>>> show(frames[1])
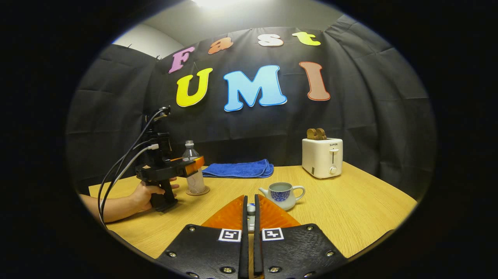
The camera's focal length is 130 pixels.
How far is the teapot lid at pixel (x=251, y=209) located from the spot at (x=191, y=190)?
about 13.4 inches

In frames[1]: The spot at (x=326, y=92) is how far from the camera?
about 22.3 inches

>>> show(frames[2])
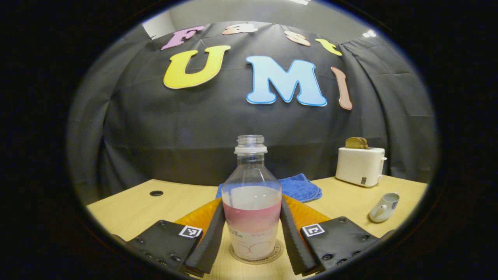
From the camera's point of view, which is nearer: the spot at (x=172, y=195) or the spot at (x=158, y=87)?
the spot at (x=172, y=195)

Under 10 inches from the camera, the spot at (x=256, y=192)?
yes

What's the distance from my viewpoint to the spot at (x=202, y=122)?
about 18.7 inches

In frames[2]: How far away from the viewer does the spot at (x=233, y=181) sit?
about 4.4 inches

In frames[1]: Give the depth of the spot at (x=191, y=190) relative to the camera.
about 14.2 inches

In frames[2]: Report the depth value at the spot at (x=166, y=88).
about 18.1 inches

